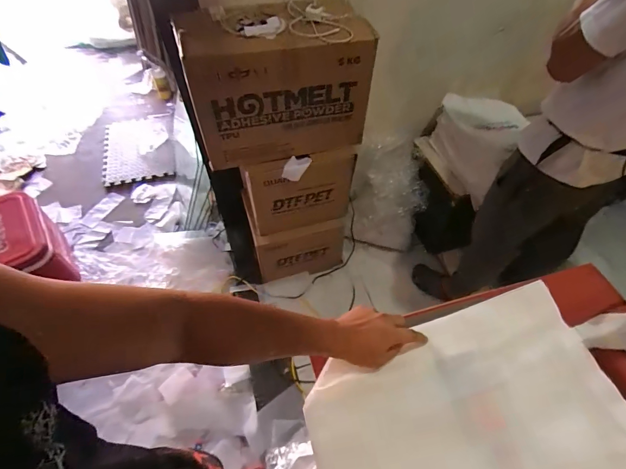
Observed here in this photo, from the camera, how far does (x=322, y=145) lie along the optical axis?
1.219 metres

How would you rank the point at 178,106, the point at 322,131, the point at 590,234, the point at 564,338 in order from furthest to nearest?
the point at 178,106
the point at 590,234
the point at 322,131
the point at 564,338

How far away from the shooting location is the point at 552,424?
0.492m

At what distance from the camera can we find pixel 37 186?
2073 mm

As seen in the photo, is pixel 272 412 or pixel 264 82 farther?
pixel 272 412

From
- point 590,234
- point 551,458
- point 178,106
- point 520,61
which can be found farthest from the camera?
point 178,106

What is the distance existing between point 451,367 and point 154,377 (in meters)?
1.278

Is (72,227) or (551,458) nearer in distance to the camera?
(551,458)

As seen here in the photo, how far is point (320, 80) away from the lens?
3.322ft

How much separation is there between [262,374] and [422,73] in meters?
1.505

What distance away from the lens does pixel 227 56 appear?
92.5 centimetres

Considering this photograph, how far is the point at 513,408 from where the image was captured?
510 mm

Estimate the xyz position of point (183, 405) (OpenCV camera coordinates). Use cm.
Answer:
(-49.5, 65.9, 135.3)

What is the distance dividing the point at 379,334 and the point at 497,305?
0.238m

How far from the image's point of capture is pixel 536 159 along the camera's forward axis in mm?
896

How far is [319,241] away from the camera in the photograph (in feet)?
4.947

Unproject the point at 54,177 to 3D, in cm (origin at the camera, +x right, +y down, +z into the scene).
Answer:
(-152.8, -33.8, 212.4)

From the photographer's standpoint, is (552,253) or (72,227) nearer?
(552,253)

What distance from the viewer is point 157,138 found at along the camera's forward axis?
2.229 m

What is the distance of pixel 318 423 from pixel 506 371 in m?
0.309

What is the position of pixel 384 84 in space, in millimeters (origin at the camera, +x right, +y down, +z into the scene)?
(331, -693, 1579)

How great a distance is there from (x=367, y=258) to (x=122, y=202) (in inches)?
55.22

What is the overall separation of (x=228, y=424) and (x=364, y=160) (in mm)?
1280
